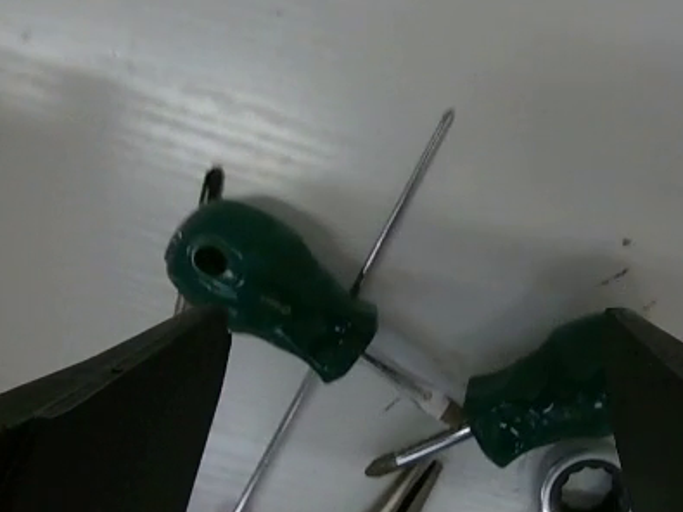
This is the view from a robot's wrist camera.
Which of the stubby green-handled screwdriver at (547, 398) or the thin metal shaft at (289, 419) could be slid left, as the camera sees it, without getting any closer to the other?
the thin metal shaft
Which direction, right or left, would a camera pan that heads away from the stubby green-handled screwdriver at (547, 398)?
left
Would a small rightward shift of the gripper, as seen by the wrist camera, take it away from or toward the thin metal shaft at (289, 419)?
away from
